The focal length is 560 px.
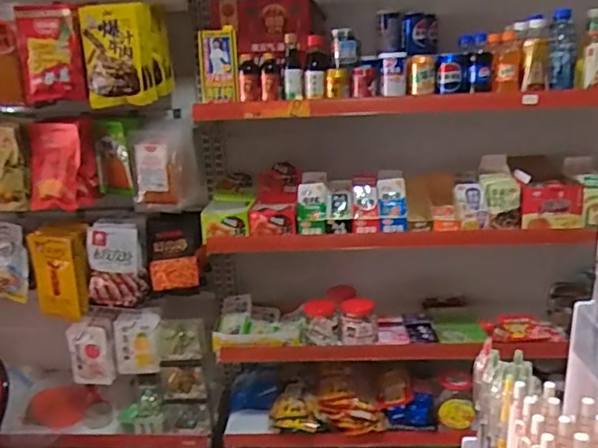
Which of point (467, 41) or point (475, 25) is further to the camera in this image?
point (475, 25)

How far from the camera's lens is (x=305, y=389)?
1609mm

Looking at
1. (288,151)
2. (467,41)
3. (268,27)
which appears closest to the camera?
(467,41)

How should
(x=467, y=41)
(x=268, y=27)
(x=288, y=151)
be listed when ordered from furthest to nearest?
1. (x=288, y=151)
2. (x=268, y=27)
3. (x=467, y=41)

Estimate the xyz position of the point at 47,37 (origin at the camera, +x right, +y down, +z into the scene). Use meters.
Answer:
(-0.622, -0.461, 1.377)

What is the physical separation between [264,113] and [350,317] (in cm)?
58.6

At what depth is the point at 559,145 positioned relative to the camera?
5.264 ft

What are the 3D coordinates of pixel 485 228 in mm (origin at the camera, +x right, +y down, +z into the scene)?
(466, 12, 1391)

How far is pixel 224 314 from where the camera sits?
1.605 metres

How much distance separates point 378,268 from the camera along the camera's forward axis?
69.16 inches

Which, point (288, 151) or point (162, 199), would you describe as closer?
point (162, 199)

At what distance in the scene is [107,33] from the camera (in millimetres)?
1356

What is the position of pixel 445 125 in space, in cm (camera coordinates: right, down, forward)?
(42.0, -28.2, 159.7)

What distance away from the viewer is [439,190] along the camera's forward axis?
1510mm

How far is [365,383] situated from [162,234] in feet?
2.451

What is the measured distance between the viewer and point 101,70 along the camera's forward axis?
4.478 feet

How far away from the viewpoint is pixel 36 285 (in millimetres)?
1584

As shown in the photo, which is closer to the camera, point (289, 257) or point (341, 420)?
point (341, 420)

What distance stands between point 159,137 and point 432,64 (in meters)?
0.694

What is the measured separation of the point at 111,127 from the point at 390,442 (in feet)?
3.703

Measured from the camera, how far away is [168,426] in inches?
61.28

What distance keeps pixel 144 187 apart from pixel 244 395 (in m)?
0.716

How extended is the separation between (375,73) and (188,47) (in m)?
0.577
